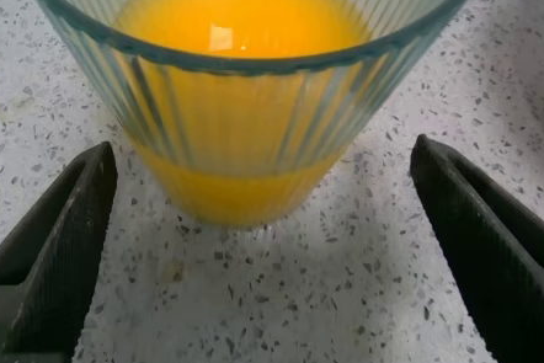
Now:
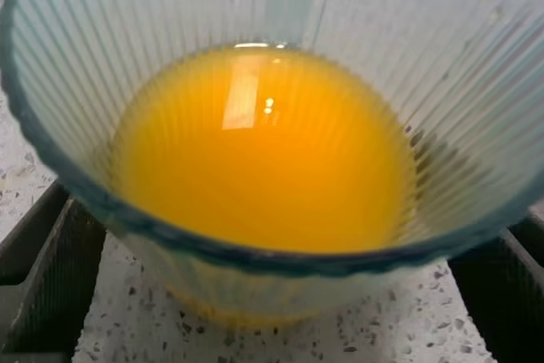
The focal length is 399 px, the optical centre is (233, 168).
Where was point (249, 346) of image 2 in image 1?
[241, 240]
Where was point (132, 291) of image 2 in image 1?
[134, 200]
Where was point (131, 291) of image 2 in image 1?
[132, 200]
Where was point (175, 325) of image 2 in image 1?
[175, 227]
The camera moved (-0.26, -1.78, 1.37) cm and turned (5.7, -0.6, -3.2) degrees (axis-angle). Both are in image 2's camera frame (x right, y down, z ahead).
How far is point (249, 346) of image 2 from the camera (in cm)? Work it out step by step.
Match in image 1: (241, 240)
Lens distortion: small
With the camera's turn undone = (241, 240) rotated by (-5.7, 0.6, 3.2) degrees = (240, 282)
Disparity in y = 282 - 346 = -64 px
Pixels from centre = 282 - 168 = 114 px
Depth = (focal length * move down - pixels from centre * move ahead) / disparity = (399 * (-1.78) - 114 * 1.37) / (-64) = (-710.22 - 156.18) / (-64) = -866.4 / (-64) = 13.5 cm
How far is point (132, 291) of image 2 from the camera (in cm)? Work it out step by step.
Match in image 1: (134, 200)
Lens distortion: small
With the camera's turn undone = (134, 200) rotated by (-5.7, 0.6, 3.2) degrees = (134, 235)
Disparity in y = 235 - 291 = -56 px
Pixels from centre = 235 - 168 = 67 px
Depth = (focal length * move down - pixels from centre * move ahead) / disparity = (399 * (-1.78) - 67 * 1.37) / (-56) = (-710.22 - 91.79) / (-56) = -802.01 / (-56) = 14.3 cm
